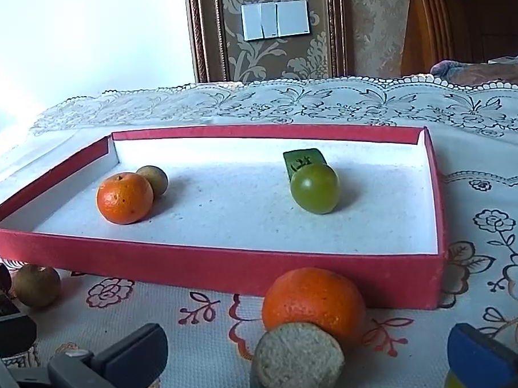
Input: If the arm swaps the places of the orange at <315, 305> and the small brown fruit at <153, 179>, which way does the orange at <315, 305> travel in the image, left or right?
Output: Left
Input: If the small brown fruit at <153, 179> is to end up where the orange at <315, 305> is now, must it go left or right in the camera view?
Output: Right
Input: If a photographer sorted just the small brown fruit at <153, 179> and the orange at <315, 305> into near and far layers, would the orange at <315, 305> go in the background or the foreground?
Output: The foreground
